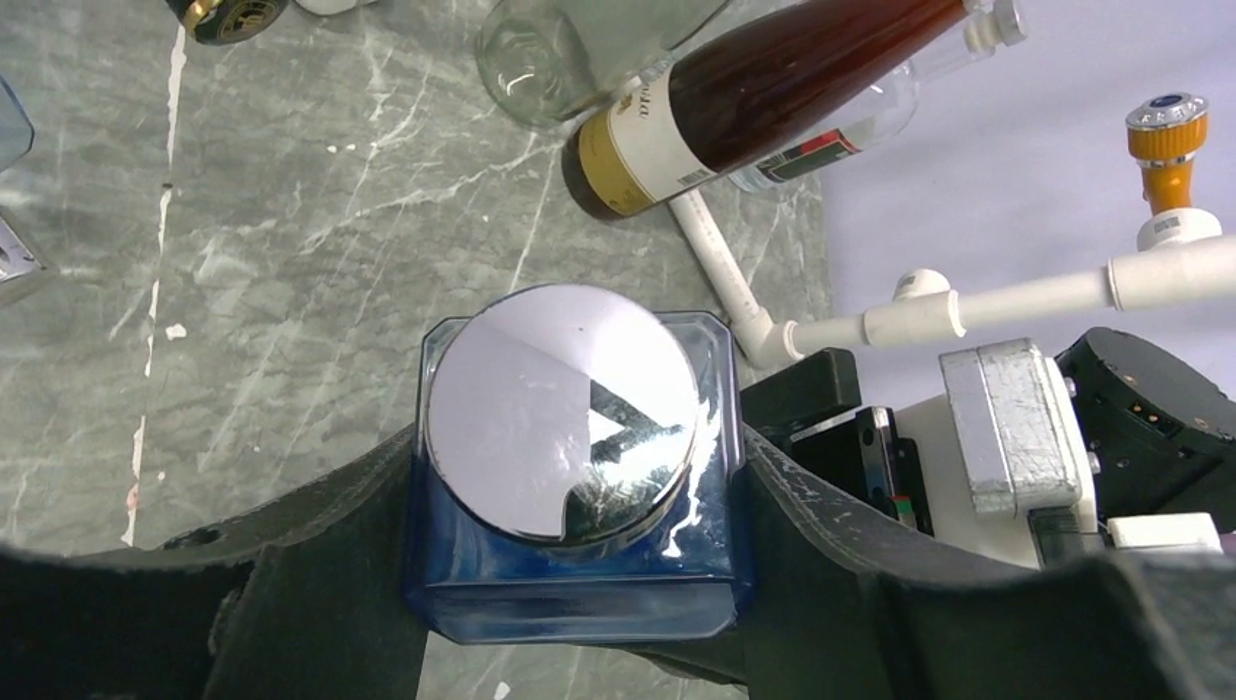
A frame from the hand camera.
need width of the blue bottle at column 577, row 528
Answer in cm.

I'd put it at 5.8 centimeters.

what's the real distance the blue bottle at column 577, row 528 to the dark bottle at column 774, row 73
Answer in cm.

Straight line: 30.3 centimeters.

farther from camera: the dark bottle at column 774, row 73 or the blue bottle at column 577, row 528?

The dark bottle is the farther one.

